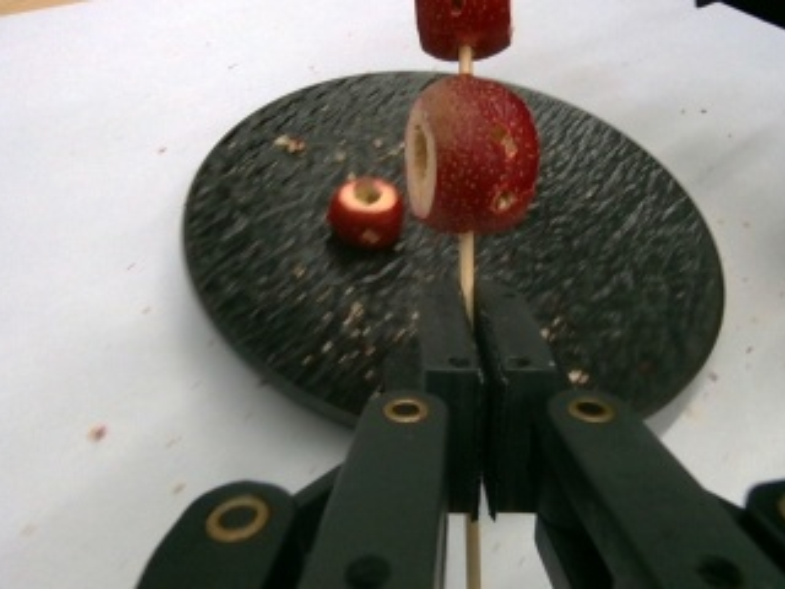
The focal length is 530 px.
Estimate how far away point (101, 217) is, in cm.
22.0
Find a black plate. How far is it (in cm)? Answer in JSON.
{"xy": [609, 258], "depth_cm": 21.7}
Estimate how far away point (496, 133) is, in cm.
8.0
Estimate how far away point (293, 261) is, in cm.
19.8
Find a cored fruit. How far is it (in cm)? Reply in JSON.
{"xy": [472, 138], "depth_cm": 8.0}
